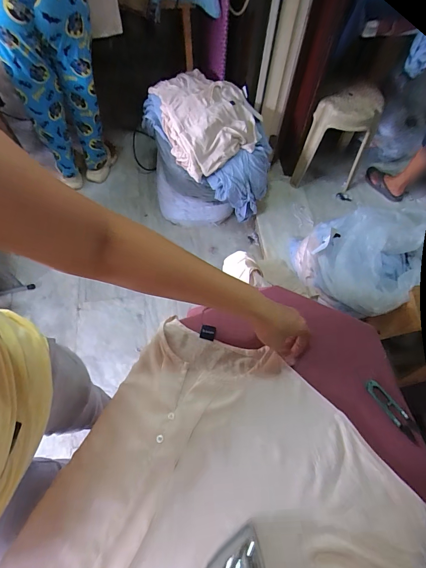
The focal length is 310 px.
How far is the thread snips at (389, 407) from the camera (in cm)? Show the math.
Edges: (366, 382), (416, 439)
Actual size ≈ 11.4 cm
Apparent size = √((416 − 366)² + (439 − 382)²) = 76 px
Distance from the camera = focal length × actual size ÷ apparent size = 310 × 11.4 ÷ 76 = 46.5 cm
